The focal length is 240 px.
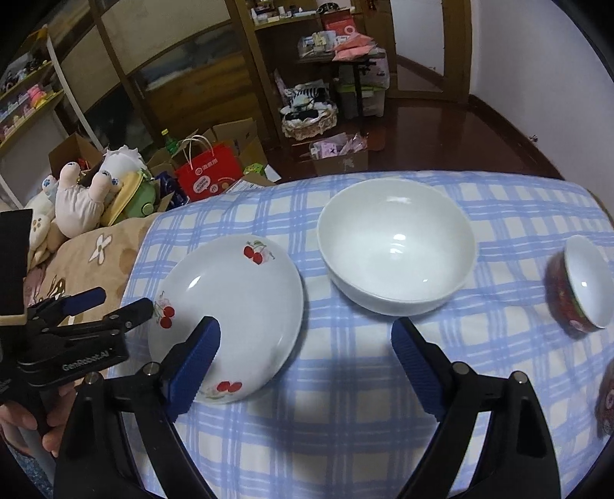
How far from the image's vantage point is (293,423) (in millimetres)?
161

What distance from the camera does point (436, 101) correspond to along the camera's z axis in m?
1.379

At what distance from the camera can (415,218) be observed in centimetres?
21.3

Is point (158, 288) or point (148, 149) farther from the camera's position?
point (148, 149)

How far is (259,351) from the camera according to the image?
20.9 centimetres

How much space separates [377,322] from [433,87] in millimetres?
2046

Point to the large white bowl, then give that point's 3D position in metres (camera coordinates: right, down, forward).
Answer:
(397, 246), at (0.092, -0.009, 0.227)

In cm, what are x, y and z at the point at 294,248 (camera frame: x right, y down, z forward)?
(-1.3, -0.7, 26.3)

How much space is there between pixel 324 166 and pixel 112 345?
0.966m

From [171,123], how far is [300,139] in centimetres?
79.1

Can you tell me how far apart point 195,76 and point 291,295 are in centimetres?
128.6

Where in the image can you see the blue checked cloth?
(345, 403)

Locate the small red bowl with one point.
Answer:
[580,284]

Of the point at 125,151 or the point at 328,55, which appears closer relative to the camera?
the point at 125,151

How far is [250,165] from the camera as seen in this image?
984 millimetres

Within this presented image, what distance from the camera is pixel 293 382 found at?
183mm

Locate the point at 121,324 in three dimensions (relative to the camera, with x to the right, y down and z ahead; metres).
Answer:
(-0.131, 0.049, 0.125)

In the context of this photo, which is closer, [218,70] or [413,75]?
[218,70]

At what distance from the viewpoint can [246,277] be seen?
263 mm

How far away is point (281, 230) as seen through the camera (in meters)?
0.282
